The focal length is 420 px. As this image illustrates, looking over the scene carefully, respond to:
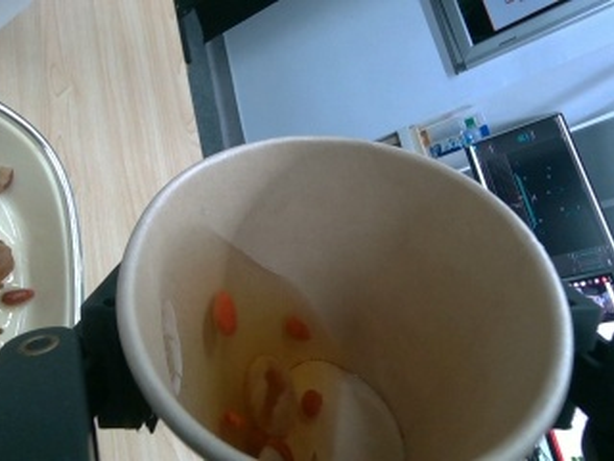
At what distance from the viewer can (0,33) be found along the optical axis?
0.310m

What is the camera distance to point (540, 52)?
4.161 ft

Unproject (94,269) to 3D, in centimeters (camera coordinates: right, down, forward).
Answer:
(-16.9, 3.1, 32.3)

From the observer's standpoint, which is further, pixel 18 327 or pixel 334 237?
pixel 18 327

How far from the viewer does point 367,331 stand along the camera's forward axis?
12.6 centimetres

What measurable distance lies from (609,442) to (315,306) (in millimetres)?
77

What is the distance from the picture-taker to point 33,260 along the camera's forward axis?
17.2 cm

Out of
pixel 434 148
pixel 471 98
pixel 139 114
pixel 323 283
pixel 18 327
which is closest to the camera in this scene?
pixel 323 283

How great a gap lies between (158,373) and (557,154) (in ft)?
6.067

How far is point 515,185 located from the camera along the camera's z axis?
5.422ft

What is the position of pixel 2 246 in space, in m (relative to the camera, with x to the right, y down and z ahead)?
(-0.121, 0.006, 0.158)

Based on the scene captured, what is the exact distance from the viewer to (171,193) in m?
0.079

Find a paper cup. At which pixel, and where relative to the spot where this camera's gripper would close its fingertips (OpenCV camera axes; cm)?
(346, 296), offset (0.9, 1.3, 1.2)

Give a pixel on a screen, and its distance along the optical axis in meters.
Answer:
(547, 196), 1.605 meters

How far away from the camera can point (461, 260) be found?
9.3 centimetres

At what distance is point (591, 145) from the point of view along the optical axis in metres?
1.801

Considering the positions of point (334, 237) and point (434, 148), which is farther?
point (434, 148)

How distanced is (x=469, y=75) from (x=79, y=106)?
4.213 ft

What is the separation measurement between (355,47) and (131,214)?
1.380 meters
